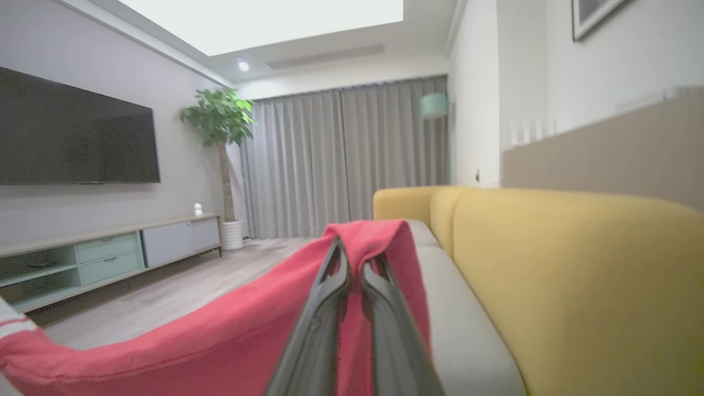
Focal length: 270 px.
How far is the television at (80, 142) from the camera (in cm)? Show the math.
Actual size: about 70.0 cm
Endpoints: (80, 88), (80, 183)
Size in pixels = 183 - 88 = 95 px
Depth = focal length * actual size / size in pixels = 270 * 70.0 / 95 = 198.9 cm
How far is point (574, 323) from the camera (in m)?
0.46
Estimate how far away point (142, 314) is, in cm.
166.1
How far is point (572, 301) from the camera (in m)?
0.46
